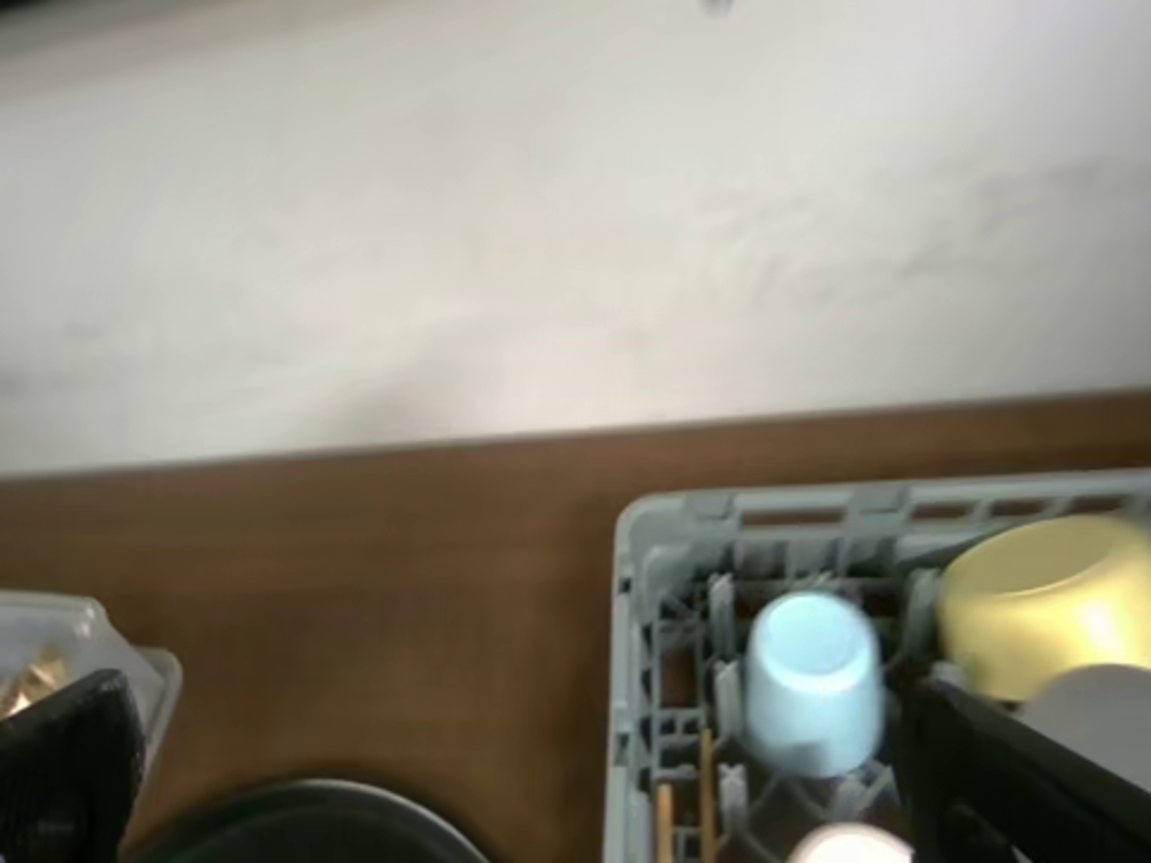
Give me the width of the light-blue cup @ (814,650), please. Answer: 0.064 m
